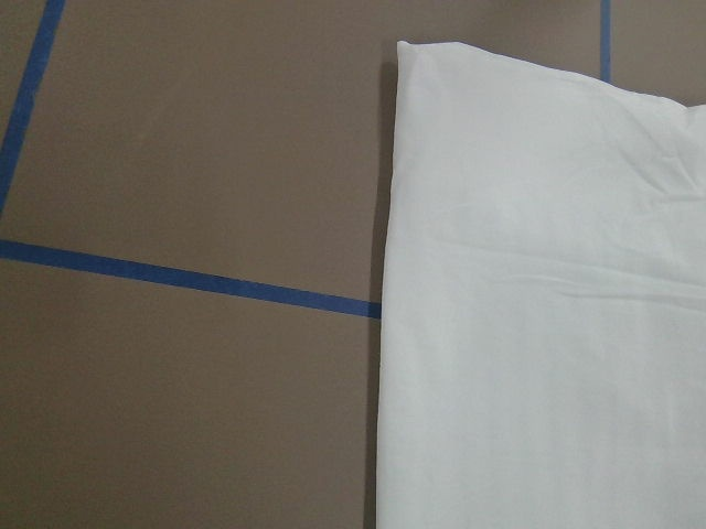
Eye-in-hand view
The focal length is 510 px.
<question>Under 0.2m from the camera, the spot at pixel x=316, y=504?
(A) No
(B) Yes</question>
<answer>(A) No</answer>
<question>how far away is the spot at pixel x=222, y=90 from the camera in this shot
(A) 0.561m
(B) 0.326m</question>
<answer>(B) 0.326m</answer>
